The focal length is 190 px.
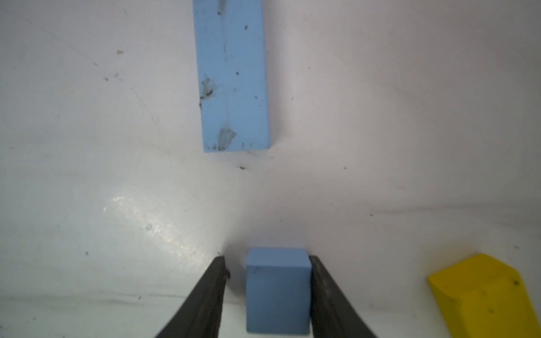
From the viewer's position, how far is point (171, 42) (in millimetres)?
90

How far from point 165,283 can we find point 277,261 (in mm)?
62

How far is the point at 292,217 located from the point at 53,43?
0.14 metres

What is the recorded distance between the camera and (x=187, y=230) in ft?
0.32

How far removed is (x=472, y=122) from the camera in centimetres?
9.2

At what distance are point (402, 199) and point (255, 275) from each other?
80 millimetres

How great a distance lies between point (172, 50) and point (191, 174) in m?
0.06

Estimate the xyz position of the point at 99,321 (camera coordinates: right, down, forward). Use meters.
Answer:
(-0.087, 0.079, 0.100)

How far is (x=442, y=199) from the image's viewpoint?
95mm

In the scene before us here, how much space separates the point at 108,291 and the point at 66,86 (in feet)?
0.32

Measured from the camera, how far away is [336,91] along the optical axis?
0.09m

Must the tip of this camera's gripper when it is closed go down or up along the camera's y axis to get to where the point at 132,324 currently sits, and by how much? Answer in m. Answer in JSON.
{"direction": "down", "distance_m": 0.030}

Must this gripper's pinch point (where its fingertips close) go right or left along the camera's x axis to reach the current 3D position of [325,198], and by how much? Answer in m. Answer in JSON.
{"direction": "right", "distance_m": 0.030}

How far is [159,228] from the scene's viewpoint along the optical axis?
0.319 feet

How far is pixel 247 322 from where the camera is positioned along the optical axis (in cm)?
8.4

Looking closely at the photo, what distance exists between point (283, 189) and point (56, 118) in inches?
4.57

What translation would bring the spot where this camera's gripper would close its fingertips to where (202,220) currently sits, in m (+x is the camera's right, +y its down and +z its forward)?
(-0.033, -0.023, 0.002)

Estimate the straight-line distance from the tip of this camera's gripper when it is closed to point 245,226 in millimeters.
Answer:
22

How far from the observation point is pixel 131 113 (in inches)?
3.63

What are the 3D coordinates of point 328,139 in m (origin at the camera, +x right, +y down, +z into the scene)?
(0.032, -0.010, 0.093)

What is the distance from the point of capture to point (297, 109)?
0.300ft

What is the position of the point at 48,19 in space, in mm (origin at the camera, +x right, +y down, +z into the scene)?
(-103, -64, 90)
